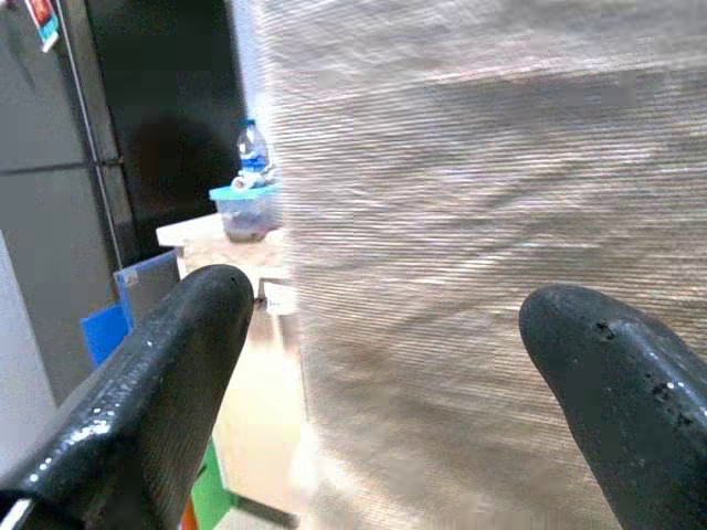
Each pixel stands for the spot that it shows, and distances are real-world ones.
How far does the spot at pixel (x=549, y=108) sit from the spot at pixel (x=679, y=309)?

approx. 6 cm

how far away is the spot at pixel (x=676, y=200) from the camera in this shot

approx. 10 cm

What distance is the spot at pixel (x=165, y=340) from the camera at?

approx. 7 cm

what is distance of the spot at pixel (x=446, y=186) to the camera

approx. 13 cm

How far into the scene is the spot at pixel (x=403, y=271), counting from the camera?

approx. 15 cm

